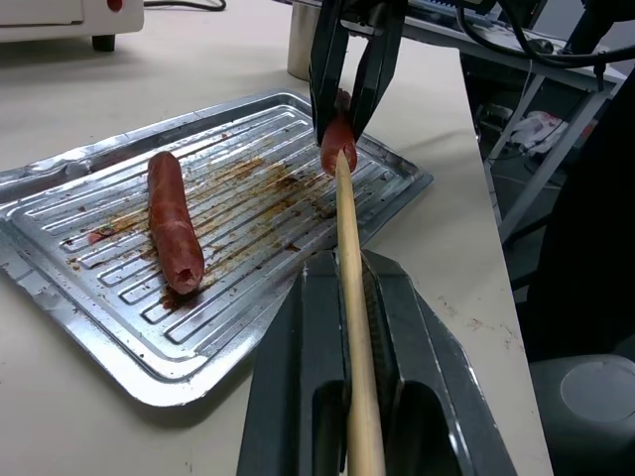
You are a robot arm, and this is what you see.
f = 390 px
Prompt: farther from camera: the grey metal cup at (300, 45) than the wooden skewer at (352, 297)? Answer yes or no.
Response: yes

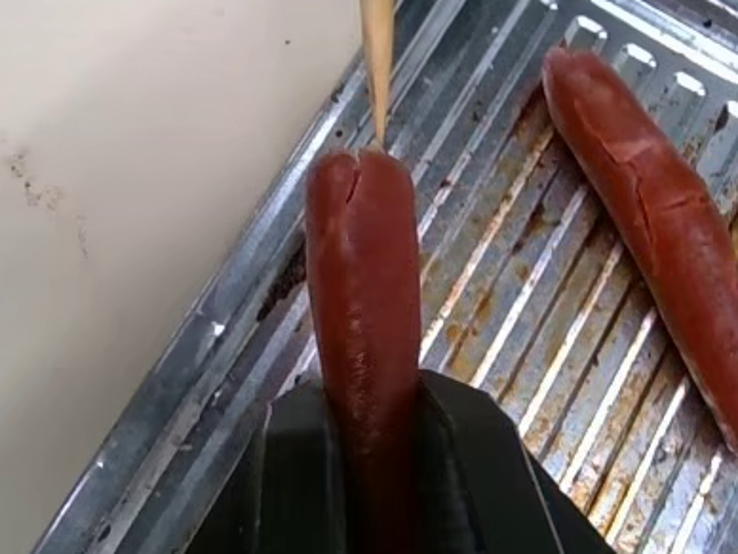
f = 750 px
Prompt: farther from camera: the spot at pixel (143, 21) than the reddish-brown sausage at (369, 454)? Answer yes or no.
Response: yes

